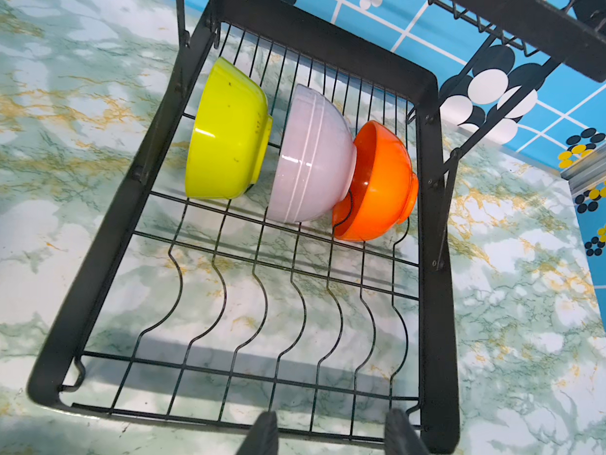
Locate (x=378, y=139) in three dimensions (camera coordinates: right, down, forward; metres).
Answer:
(0.066, -0.070, 0.283)

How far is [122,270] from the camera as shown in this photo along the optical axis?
29.4 centimetres

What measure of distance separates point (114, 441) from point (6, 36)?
37.3cm

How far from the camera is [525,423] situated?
341mm

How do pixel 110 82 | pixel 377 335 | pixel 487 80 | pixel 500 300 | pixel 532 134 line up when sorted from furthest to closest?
pixel 532 134 → pixel 487 80 → pixel 500 300 → pixel 110 82 → pixel 377 335

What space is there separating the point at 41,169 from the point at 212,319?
19.6 cm

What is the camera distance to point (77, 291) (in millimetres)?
212

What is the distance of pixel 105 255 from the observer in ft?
0.798

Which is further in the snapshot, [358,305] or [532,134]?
[532,134]

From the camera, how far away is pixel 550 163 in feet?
1.870

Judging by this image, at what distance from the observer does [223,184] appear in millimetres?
274

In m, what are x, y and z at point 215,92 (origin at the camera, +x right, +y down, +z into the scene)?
(-0.063, -0.093, 0.252)

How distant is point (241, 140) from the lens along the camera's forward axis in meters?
0.261

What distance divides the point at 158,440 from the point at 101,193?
0.205 metres

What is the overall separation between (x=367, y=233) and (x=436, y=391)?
0.143 meters

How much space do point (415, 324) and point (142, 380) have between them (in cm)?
26.8

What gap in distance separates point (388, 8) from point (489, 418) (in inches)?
18.70

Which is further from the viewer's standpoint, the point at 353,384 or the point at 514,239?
the point at 514,239

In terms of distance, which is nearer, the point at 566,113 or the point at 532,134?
the point at 566,113

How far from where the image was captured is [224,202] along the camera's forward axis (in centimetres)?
34.7

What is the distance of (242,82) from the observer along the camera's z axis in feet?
0.892

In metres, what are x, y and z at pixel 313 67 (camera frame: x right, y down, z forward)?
(0.017, -0.201, 0.454)

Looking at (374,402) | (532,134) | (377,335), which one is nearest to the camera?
(374,402)
